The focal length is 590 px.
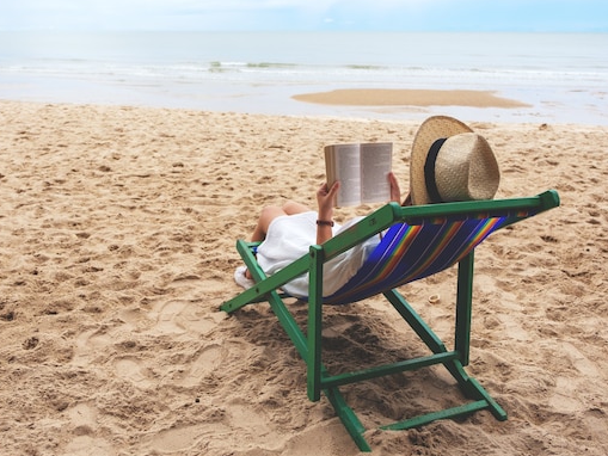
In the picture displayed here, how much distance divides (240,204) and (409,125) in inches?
160

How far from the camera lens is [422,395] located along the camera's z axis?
92.9 inches

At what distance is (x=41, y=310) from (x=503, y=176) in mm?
4132

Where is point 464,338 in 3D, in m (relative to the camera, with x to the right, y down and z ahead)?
(0.65, 0.45, 2.41)

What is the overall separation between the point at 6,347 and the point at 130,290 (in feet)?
2.39

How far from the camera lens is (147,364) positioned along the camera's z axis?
2.47 m

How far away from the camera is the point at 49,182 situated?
4.80 meters

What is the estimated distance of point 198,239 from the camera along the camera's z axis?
12.7ft

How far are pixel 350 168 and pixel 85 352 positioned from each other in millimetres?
1400

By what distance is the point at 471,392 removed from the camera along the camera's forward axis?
93.0 inches

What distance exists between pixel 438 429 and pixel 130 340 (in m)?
1.37

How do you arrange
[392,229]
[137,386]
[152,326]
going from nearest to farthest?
[392,229] < [137,386] < [152,326]

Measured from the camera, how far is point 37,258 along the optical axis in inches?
134

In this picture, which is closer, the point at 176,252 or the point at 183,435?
the point at 183,435

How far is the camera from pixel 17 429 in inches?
79.5

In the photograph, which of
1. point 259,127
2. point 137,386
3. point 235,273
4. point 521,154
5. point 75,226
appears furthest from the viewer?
point 259,127

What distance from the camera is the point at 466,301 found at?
93.9 inches

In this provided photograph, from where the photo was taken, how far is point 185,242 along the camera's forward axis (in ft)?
12.4

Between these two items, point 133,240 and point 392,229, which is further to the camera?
point 133,240

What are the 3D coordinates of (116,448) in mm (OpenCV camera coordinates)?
(-634, 745, 1968)

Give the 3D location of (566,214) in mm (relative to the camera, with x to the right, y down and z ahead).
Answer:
(1944, -102, 4448)

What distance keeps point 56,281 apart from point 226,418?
152 cm

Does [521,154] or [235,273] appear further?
[521,154]
